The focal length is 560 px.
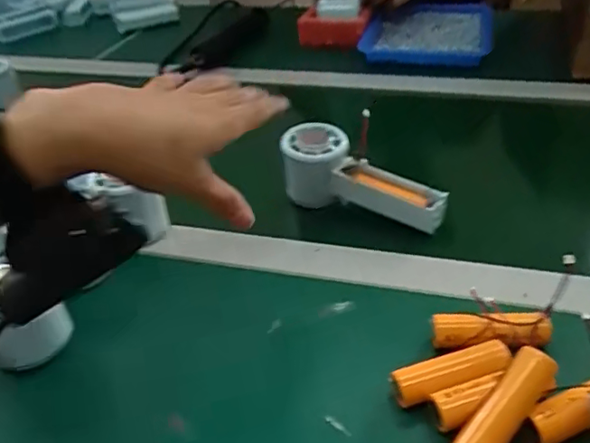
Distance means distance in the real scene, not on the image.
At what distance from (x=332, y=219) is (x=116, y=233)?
0.29m

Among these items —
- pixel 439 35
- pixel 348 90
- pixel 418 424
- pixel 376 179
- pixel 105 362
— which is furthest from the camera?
pixel 439 35

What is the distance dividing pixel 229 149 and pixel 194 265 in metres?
0.15

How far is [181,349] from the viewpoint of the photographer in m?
0.40

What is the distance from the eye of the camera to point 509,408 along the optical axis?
296 mm

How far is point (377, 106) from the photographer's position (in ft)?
2.43

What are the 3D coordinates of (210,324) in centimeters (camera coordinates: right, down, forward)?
(-6.2, 7.5, 40.9)

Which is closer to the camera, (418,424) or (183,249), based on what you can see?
(418,424)

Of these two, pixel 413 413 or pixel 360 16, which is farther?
pixel 360 16

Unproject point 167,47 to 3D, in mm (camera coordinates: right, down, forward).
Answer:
(-236, -322, 1037)

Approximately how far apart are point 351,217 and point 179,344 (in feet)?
0.65

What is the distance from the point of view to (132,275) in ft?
1.46

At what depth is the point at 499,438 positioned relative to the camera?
0.950 ft

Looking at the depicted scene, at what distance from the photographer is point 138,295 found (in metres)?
0.42

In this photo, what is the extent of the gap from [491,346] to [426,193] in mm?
148

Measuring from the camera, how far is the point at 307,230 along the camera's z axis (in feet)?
1.75

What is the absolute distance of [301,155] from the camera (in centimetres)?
47.6

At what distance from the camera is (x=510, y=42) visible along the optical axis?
820 millimetres

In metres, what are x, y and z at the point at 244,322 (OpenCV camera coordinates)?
(-0.037, 0.074, 0.407)

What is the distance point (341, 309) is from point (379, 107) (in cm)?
40.8

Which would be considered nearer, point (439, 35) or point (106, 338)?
point (106, 338)

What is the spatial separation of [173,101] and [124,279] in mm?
192

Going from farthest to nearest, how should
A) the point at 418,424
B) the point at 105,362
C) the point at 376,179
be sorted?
1. the point at 376,179
2. the point at 105,362
3. the point at 418,424
